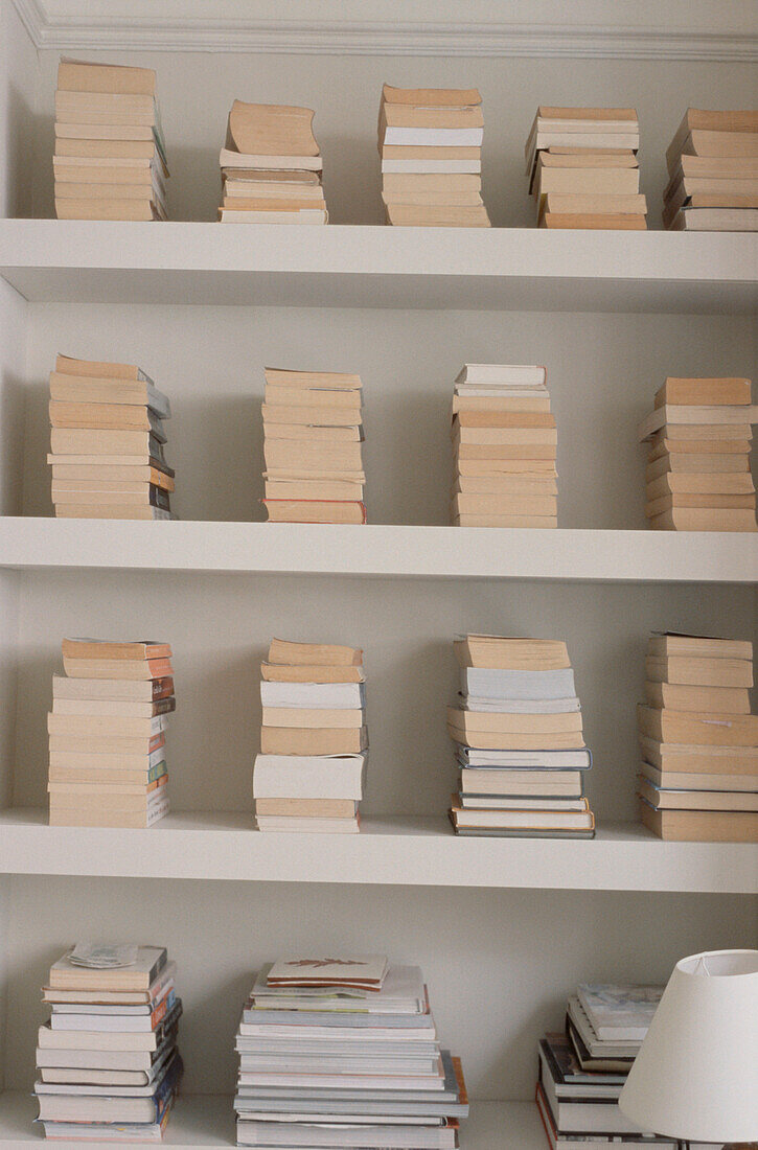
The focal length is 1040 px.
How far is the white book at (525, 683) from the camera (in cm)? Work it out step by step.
Edges: (461, 683), (574, 684)
Physical size ≈ 18.0 cm
Size in the image = √((574 - 461)² + (684 - 683)²) = 113 px
Depth = focal length · physical size / size in the image = 1040 · 18.0 / 113 = 165.7 cm
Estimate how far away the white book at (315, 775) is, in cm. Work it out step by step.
Edges: (252, 776), (364, 778)
Physical size ≈ 17.5 cm
Size in the image = √((364 - 252)² + (778 - 776)²) = 112 px
Depth = focal length · physical size / size in the image = 1040 · 17.5 / 112 = 162.5 cm
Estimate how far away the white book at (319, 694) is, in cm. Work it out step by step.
Edges: (260, 694), (365, 696)
Physical size ≈ 16.5 cm
Size in the image = √((365 - 260)² + (696 - 694)²) = 105 px
Depth = focal length · physical size / size in the image = 1040 · 16.5 / 105 = 163.4 cm
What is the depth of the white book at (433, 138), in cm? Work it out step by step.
Edges: (384, 136), (482, 138)
Physical size ≈ 16.0 cm
Size in the image = √((482 - 384)² + (138 - 136)²) = 98 px
Depth = focal length · physical size / size in the image = 1040 · 16.0 / 98 = 169.8 cm
